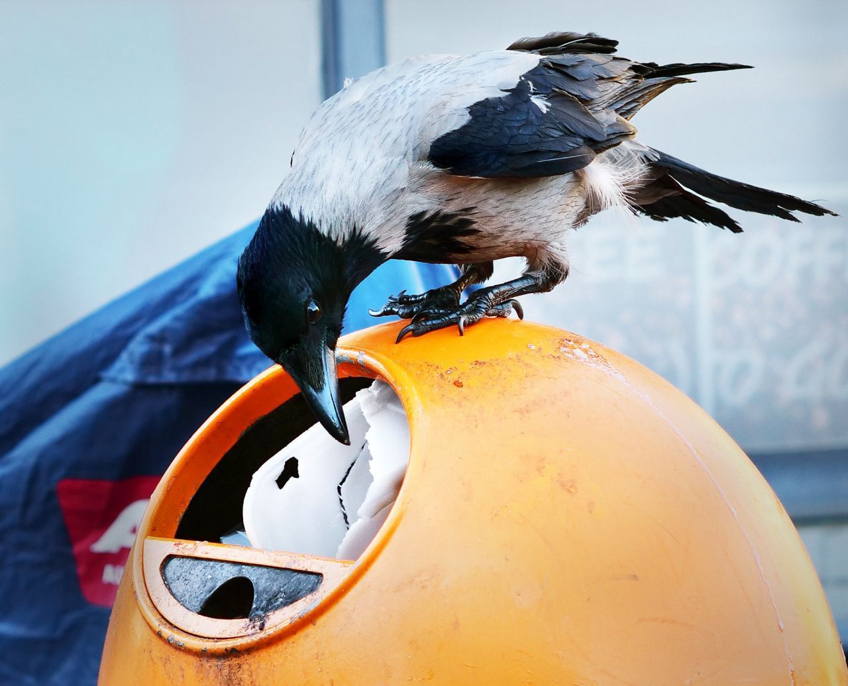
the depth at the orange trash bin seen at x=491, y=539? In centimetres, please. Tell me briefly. 61.4 cm.
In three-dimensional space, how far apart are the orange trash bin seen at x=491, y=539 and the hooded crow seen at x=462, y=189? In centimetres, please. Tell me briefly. Just about 28.3 cm.
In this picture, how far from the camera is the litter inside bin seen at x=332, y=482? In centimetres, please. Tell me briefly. About 72.2 cm from the camera.
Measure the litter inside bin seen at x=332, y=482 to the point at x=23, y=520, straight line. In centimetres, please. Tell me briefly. Somewhere around 47.4 cm.
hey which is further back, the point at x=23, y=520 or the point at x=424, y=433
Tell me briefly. The point at x=23, y=520 sits farther back.
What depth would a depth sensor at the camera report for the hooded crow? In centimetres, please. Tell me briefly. It's about 82.5 cm away.
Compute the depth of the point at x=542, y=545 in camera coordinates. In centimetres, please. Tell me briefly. The camera is 61.5 cm from the point at x=542, y=545.
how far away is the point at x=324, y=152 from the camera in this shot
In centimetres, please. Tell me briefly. It's roughly 78.2 cm from the lens.
